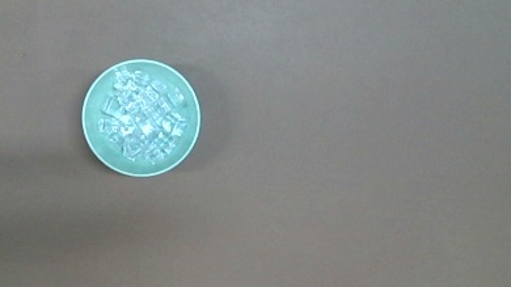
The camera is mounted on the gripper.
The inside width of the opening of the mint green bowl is 5 inches.
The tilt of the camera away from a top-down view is 13°.
